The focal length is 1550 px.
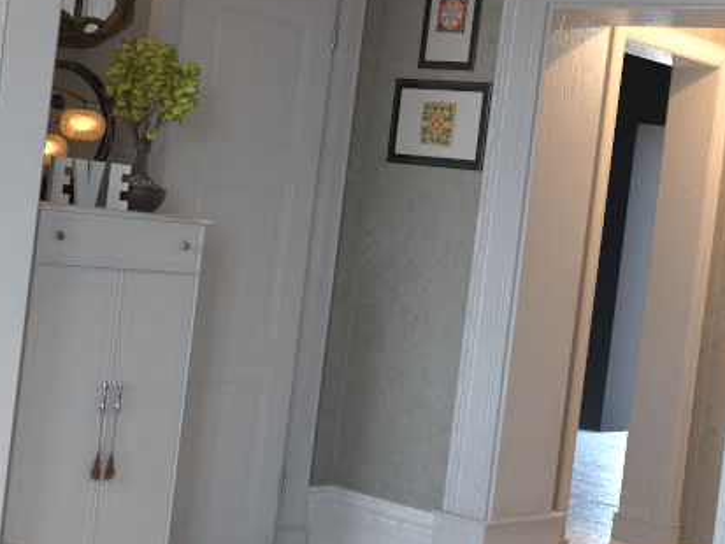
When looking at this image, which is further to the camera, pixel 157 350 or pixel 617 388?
pixel 617 388

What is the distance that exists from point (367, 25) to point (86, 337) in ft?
6.31

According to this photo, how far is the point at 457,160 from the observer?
5857 millimetres

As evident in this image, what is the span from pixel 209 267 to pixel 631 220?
5897 millimetres

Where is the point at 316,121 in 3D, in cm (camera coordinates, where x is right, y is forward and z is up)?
(-17, 593, 57)

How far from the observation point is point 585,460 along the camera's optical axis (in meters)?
9.56

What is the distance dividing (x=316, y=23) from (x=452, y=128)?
0.64 meters

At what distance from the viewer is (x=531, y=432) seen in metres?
5.79

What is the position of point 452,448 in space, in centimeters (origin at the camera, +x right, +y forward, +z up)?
(33, 578, -65)

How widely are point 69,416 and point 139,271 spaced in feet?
1.61

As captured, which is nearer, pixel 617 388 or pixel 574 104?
pixel 574 104

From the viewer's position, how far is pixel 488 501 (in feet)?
18.6

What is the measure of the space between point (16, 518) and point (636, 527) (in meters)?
3.28

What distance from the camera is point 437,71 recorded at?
19.5 feet

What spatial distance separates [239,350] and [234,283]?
0.25 m

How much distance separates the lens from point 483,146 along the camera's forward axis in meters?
5.76

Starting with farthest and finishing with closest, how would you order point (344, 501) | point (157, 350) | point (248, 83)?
point (344, 501), point (248, 83), point (157, 350)

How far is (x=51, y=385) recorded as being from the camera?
4.74 metres

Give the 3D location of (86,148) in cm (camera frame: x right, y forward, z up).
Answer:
(-90, 523, 41)

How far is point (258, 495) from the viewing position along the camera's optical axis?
5.94m

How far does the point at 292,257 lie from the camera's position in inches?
233

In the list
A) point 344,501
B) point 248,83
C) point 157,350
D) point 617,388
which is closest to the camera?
point 157,350

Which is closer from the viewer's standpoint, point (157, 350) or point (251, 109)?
point (157, 350)
